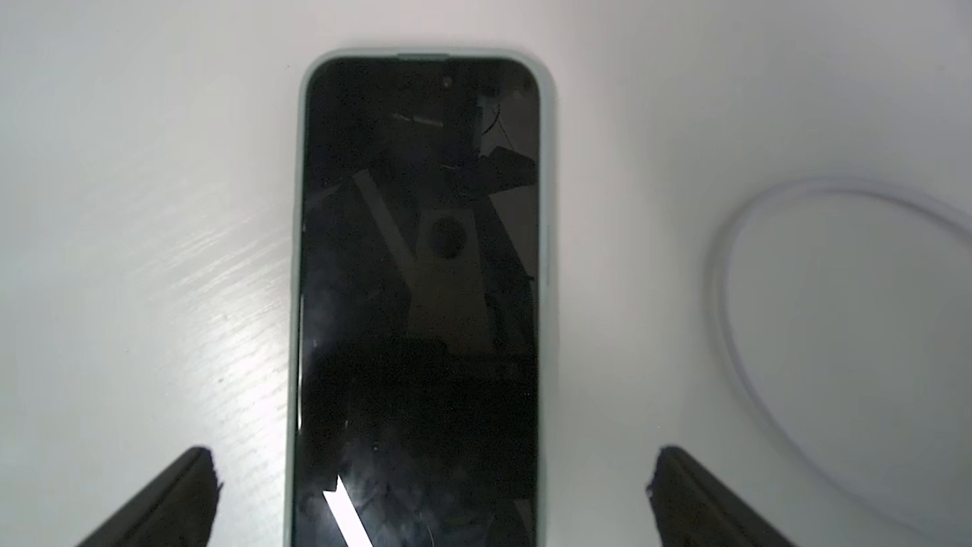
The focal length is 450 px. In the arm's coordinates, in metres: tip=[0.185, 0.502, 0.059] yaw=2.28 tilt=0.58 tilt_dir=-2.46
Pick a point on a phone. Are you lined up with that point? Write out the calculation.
Phone: at (421, 331)
Spot straight below the gripper: (434, 420)
Error right in the picture ~ -0.004 m
Error up in the picture ~ 0.023 m
Picture right, in the arm's axes = (cos(yaw), sin(yaw)) = (cos(2.28), sin(2.28)) = (-0.651, 0.759)
Picture up, in the arm's axes = (-sin(yaw), cos(yaw)) = (-0.759, -0.651)
Move = error right * picture right + error up * picture up = -0.004 * (-0.651, 0.759) + 0.023 * (-0.759, -0.651) = (-0.015, -0.018) m
New position = tip + move = (0.185, 0.502) + (-0.015, -0.018) = (0.170, 0.484) m
Length of the move = sqrt((-0.015)**2 + (-0.018)**2) = 0.023 m
Lined up (within 0.02 m)? 0.023 >= 0.02, so no
